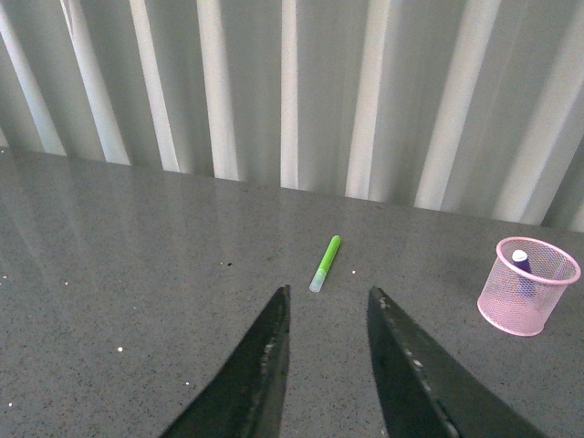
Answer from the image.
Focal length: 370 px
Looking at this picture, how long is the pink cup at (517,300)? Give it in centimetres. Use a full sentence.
Physically, the pink cup at (517,300) is about 12.3 cm in length.
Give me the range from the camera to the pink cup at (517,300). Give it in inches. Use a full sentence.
Measured from the camera, the pink cup at (517,300) is 16.9 in away.
